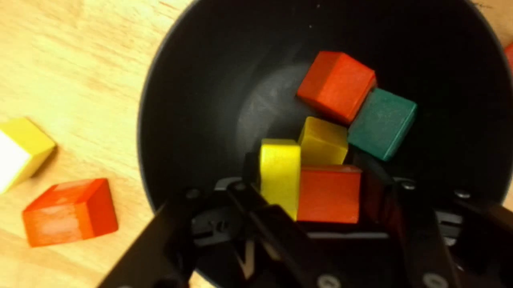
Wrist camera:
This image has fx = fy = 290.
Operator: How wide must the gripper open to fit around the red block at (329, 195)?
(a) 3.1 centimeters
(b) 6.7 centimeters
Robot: a
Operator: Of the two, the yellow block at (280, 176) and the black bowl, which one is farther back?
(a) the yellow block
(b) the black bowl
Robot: b
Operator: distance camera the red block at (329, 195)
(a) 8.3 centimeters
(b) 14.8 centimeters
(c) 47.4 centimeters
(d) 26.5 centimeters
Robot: b
